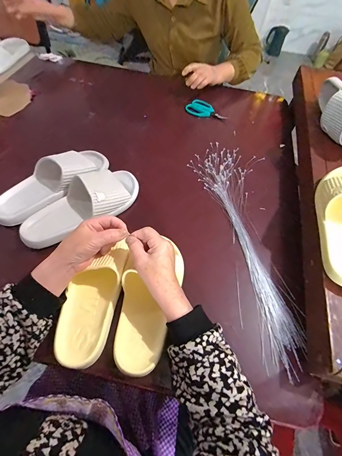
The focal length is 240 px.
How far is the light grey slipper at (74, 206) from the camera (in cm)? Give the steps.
Edges: (19, 232), (136, 178)
Actual span across the view: about 28.2 cm
Span in the image = sqrt((136 - 19)^2 + (232 - 178)^2) = 129 px
Depth = focal length * actual span / span in the image = 240 * 28.2 / 129 = 52.5 cm
